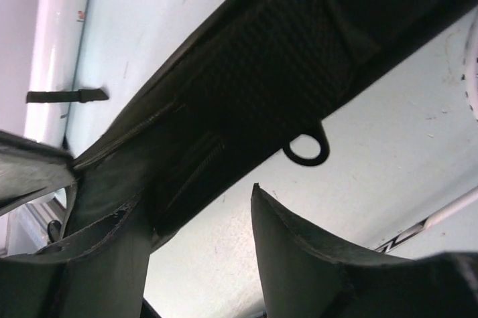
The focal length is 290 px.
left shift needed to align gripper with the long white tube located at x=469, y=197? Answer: No
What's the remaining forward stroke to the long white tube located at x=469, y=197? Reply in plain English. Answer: Ignoring sideways offset, the long white tube located at x=469, y=197 is ahead of the fingertips along the tool axis by 1.3 in.
